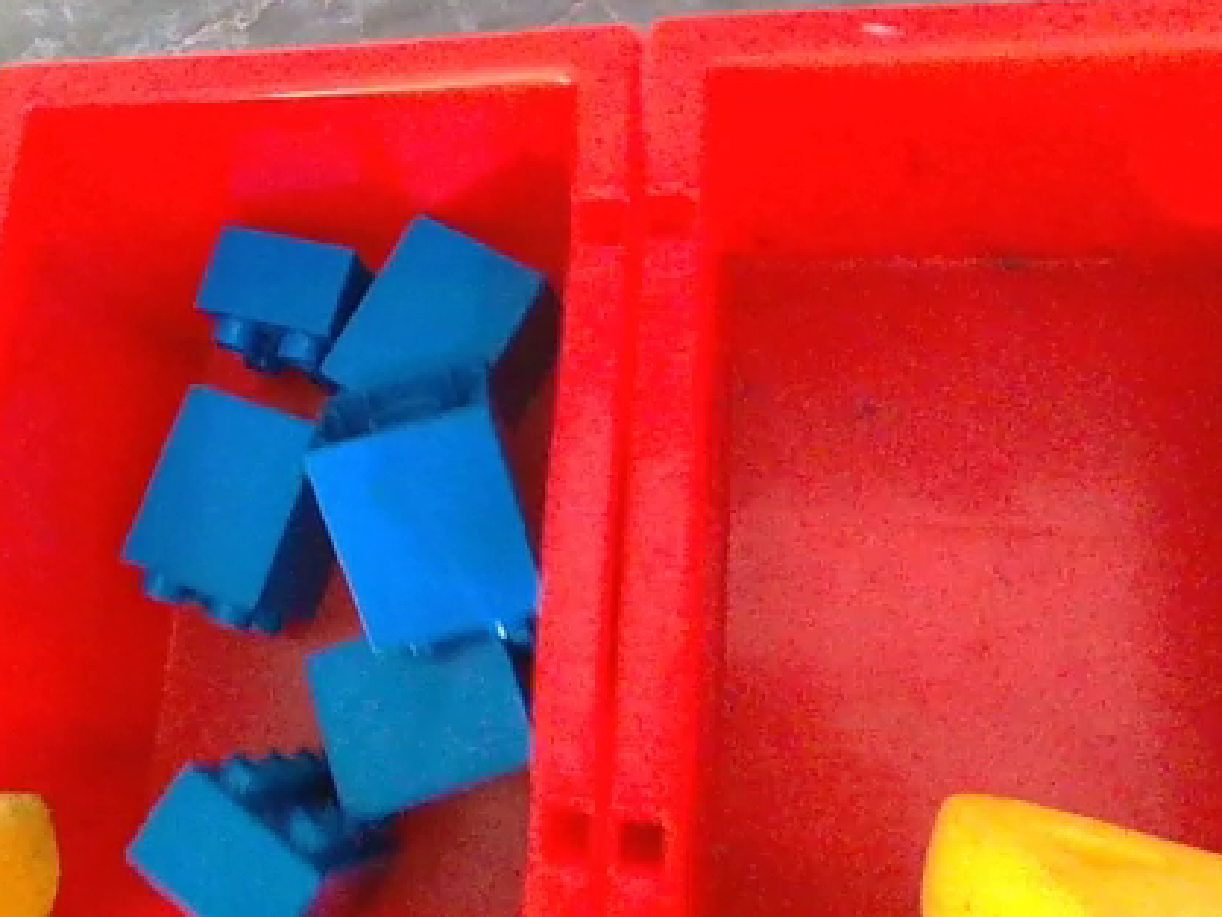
gripper opening for the blue brick at [279, 297]: 0.03 m
camera range to the blue brick at [279, 297]: 0.23 m
3D dist the blue lego at [227, 534] to the blue brick at [279, 297]: 0.05 m
